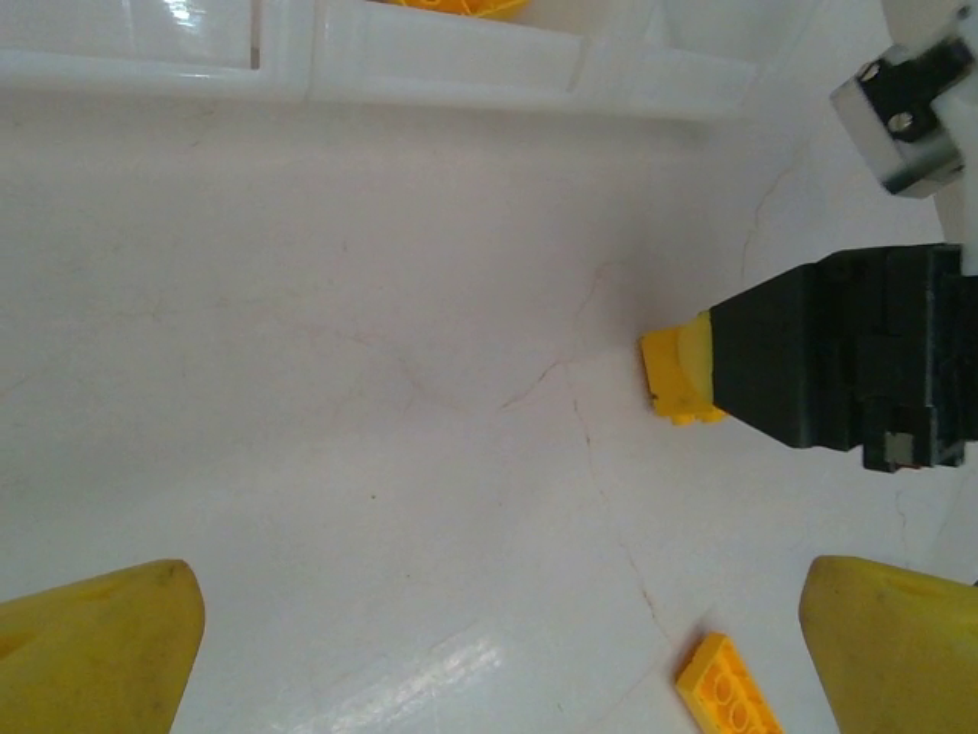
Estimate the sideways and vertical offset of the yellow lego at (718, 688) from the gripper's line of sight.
Right by 9.9 cm, down by 17.1 cm
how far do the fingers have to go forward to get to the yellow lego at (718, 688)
10.8 cm
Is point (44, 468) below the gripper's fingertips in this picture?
No
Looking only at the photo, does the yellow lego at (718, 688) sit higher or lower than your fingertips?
Lower
